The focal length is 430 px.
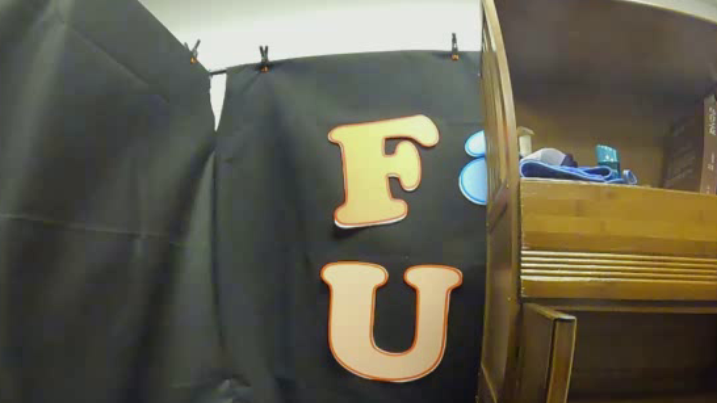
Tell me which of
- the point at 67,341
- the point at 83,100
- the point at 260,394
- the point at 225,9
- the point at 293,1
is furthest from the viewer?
the point at 225,9

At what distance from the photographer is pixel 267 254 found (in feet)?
3.425

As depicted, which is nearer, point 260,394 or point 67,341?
point 67,341

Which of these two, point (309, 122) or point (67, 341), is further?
point (309, 122)

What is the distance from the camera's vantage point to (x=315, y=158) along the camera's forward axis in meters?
1.092

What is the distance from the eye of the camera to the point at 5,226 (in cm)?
42.9

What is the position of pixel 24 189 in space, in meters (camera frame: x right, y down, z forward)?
(-0.479, -0.047, 0.473)

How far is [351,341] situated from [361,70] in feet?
2.770

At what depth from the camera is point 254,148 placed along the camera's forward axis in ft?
3.718

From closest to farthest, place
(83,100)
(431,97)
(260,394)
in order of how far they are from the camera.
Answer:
(83,100) → (260,394) → (431,97)

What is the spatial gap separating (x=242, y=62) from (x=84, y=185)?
0.825 meters

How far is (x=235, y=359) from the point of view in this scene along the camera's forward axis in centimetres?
93.4

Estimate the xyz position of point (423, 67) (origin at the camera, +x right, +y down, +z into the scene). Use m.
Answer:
(0.187, -0.443, 1.152)

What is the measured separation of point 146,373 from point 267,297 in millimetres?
395

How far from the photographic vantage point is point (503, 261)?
54.3cm

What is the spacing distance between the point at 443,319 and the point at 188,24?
6.544 ft

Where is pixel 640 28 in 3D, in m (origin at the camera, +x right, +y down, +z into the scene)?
(0.560, -0.431, 0.644)

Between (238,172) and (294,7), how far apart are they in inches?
39.21

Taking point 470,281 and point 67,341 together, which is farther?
point 470,281

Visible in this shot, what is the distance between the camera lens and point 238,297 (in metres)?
0.986

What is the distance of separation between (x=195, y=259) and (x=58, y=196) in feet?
1.417

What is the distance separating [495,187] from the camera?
2.145 ft

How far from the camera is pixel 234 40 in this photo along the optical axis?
1.312m
